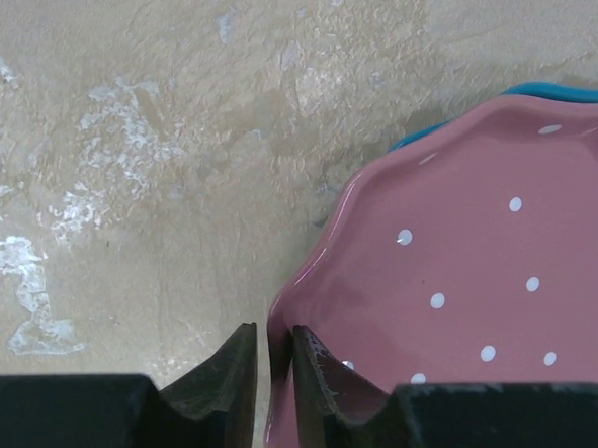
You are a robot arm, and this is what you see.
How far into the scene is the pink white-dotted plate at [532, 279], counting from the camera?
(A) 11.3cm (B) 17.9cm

B

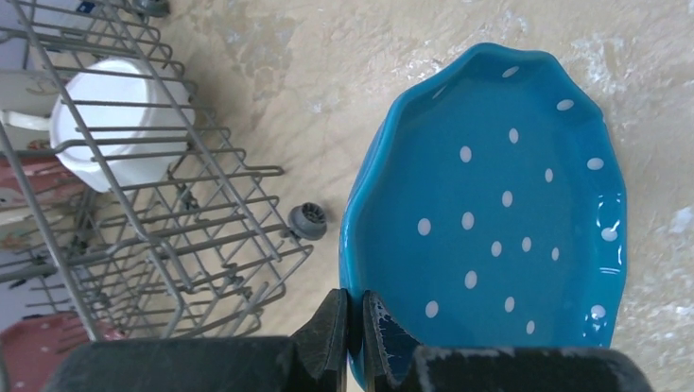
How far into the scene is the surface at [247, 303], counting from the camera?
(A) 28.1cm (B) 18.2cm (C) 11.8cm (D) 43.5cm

D

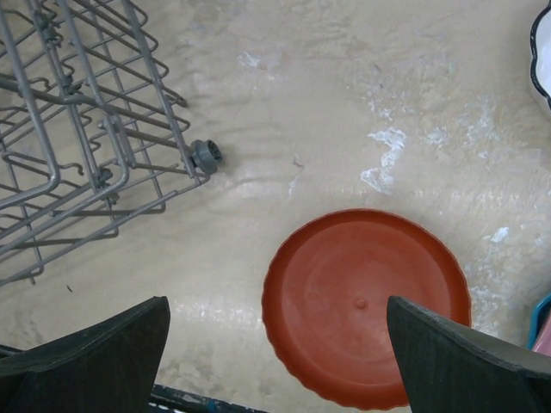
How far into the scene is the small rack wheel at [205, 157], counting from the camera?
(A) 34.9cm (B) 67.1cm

A

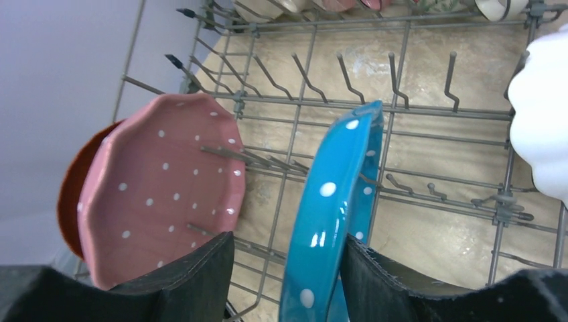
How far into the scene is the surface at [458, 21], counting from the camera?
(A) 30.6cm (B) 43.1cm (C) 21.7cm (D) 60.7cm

A

